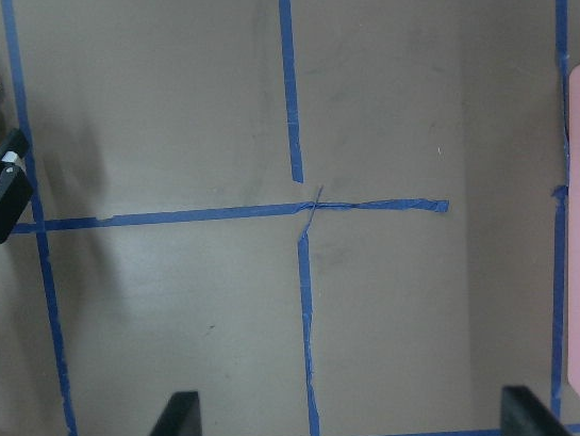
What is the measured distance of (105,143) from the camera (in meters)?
0.457

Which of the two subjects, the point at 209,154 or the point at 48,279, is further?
the point at 48,279

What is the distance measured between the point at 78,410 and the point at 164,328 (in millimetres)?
128

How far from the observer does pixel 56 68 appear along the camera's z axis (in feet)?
1.470

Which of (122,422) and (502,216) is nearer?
(502,216)

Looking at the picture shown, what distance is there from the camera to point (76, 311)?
1.601 feet

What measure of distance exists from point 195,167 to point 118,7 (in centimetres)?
15.2

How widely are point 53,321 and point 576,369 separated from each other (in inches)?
19.60

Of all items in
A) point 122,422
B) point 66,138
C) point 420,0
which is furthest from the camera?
point 122,422

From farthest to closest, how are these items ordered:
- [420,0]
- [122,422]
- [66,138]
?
[122,422]
[66,138]
[420,0]

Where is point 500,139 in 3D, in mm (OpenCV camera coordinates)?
(189, -71, 431)

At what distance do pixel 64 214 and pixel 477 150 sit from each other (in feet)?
1.264

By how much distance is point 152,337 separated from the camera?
48.7 centimetres

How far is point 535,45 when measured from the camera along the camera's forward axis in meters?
0.416

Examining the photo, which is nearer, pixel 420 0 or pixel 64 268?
pixel 420 0

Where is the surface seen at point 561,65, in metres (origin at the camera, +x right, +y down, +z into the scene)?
(0.237, -0.133, 0.417)

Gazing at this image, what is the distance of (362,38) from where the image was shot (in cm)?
42.6

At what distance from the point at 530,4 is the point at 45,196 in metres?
0.467

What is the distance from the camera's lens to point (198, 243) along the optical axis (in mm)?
467

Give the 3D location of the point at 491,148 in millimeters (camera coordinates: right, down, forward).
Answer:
(181, -62, 433)

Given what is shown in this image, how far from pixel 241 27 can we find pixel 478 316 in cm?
34.3

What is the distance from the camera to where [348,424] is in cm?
48.8

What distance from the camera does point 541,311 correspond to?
45.5 cm
